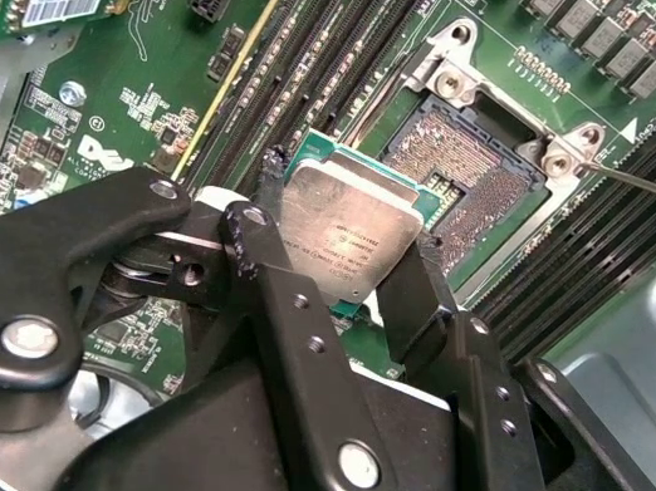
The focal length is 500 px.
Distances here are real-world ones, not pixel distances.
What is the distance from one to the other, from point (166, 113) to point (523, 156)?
119mm

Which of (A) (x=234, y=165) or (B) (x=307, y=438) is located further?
(A) (x=234, y=165)

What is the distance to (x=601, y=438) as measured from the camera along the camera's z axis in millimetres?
102

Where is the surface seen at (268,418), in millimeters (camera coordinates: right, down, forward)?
(-9, 25, 71)

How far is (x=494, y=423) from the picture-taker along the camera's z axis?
0.09m

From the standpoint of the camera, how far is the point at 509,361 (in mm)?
210

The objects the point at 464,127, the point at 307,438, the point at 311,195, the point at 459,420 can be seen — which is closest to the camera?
the point at 307,438

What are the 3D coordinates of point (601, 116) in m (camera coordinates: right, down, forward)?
(0.088, -0.042, 0.163)

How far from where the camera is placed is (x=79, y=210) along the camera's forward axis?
8.6cm

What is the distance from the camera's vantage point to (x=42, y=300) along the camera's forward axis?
6.5 cm

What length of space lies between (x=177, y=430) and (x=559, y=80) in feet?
0.50

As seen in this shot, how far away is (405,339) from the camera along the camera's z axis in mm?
128

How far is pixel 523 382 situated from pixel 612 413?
3.68 inches

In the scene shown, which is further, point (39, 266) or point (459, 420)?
point (459, 420)

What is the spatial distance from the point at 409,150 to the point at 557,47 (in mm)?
53

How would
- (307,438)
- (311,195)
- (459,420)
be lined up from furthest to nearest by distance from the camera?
(311,195)
(459,420)
(307,438)

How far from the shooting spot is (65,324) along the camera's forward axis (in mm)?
64

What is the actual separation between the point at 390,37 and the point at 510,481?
0.12m

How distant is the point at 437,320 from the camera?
121 millimetres

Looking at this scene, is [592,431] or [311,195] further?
[311,195]

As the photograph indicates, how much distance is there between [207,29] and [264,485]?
133mm

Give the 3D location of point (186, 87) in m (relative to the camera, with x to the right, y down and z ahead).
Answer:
(-0.045, -0.051, 0.158)

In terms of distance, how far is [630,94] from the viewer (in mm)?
160
